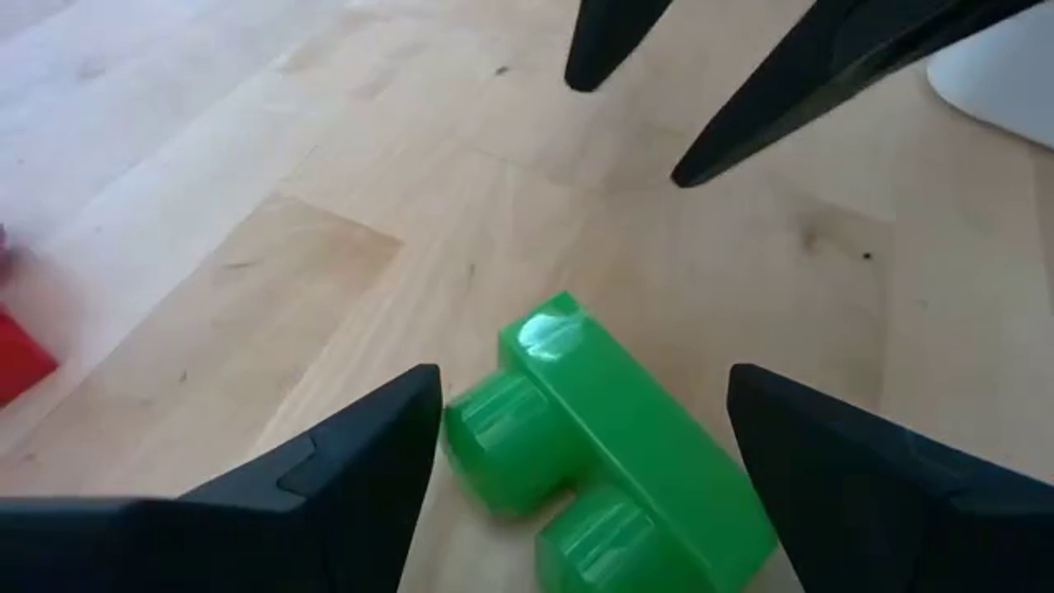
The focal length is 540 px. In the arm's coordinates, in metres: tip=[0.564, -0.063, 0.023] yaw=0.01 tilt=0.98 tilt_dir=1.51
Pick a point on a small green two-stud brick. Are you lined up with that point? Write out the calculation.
Small green two-stud brick: pixel (613, 465)
Spot straight below the gripper: (580, 395)
Offset right in the picture ≈ 0.004 m
Offset up in the picture ≈ -0.017 m
Picture right, in the arm's axes = (cos(yaw), sin(yaw)) = (cos(0.01), sin(0.01)) = (1.000, 0.010)
Picture up, in the arm's axes = (-sin(yaw), cos(yaw)) = (-0.010, 1.000)
Move = offset right × picture right + offset up × picture up = 0.004 × (1.000, 0.010) + (-0.017) × (-0.010, 1.000) = (0.004, -0.017) m
New position = tip + move = (0.564, -0.063) + (0.004, -0.017) = (0.568, -0.080) m
Distance to move = √(0.004² + (-0.017)²) = 0.017 m
Lined up (within 0.02 m)? 0.017 < 0.02, so yes
